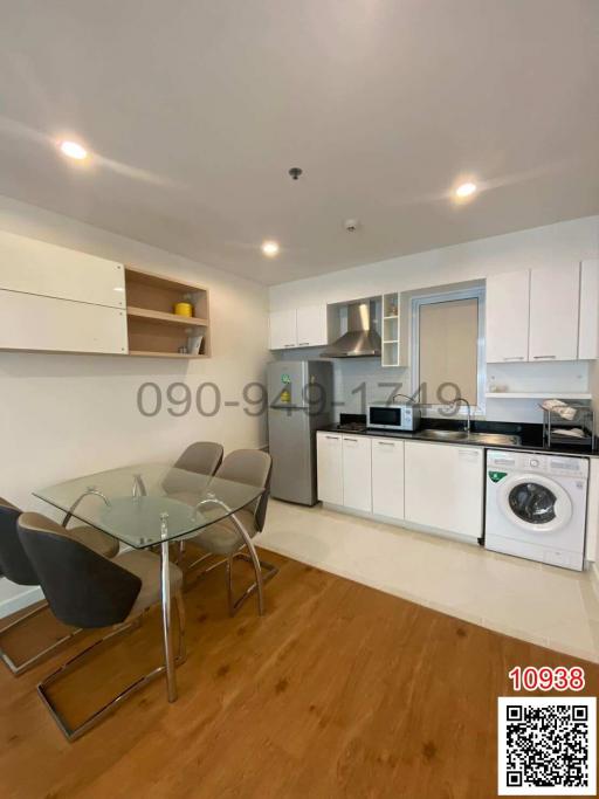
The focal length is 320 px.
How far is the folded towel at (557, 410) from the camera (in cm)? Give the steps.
Edge pixels: (543, 401), (575, 416)
Real size ≈ 26.3 cm
Size in the image = √((575 − 543)² + (416 − 401)²) = 35 px
Distance = focal length × real size ÷ size in the image = 320 × 26.3 ÷ 35 = 240.5 cm
